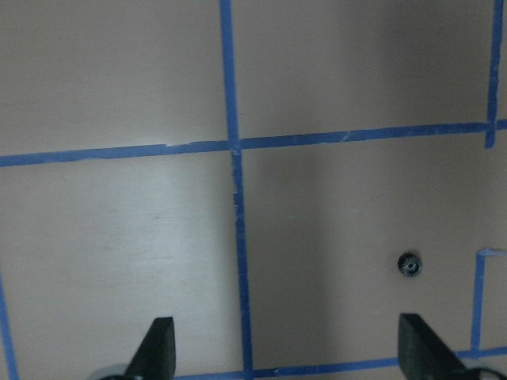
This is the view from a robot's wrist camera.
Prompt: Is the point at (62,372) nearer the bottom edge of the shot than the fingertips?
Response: yes

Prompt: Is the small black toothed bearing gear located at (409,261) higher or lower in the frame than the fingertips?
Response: higher

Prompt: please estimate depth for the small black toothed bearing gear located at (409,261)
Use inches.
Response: 14.5

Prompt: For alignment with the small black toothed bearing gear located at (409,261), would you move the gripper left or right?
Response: right

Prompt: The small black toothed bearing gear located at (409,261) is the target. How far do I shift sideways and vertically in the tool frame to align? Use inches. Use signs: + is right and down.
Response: (5.5, 1.4)

